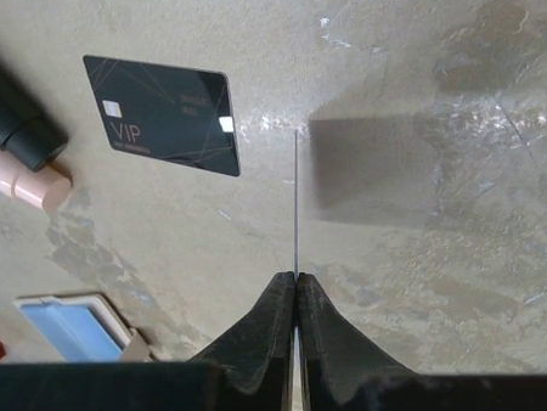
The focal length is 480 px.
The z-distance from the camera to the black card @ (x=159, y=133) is 25.1 centimeters.
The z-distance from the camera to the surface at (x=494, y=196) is 18.2 centimeters.
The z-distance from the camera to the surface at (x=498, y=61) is 15.5 centimeters.
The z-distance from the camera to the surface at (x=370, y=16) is 16.8 centimeters.
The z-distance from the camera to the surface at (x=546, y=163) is 16.6 centimeters.
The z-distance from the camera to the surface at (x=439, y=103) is 17.3 centimeters.
